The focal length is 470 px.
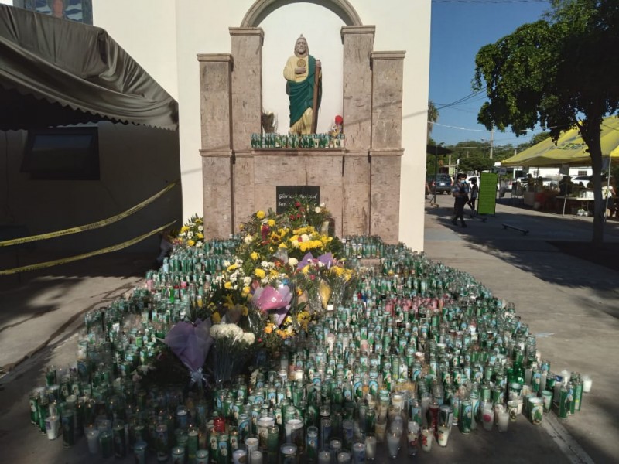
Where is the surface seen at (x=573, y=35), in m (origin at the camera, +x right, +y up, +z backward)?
(5.15, 3.82, -9.16)

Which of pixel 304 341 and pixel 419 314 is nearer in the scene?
pixel 304 341

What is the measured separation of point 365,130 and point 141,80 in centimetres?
433

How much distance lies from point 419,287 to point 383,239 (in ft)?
10.1

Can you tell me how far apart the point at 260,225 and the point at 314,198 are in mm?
1675

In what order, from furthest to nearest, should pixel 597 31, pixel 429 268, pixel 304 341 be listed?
pixel 597 31
pixel 429 268
pixel 304 341

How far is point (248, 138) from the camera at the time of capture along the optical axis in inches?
355

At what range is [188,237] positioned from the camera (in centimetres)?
877

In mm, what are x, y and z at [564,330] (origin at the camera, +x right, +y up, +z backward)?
(2893, -1119, -5328)

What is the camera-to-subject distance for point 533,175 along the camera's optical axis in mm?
44969

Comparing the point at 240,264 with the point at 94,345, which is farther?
the point at 240,264

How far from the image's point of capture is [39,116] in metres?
7.91

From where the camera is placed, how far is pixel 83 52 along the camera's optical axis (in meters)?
7.66

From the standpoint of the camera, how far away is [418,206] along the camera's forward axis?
9.10m

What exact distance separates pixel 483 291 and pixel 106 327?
4.12m

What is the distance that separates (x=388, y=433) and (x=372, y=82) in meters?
7.04

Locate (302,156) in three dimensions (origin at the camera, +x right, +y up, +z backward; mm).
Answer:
(-119, 1362, -8477)

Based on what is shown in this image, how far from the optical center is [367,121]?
877cm

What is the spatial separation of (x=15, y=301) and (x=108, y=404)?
4380mm

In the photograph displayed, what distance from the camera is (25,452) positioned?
296 centimetres

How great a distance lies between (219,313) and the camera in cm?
393

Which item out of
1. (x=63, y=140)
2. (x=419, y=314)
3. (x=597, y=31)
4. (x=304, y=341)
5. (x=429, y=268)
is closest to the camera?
(x=304, y=341)

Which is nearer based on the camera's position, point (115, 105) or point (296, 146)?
point (115, 105)
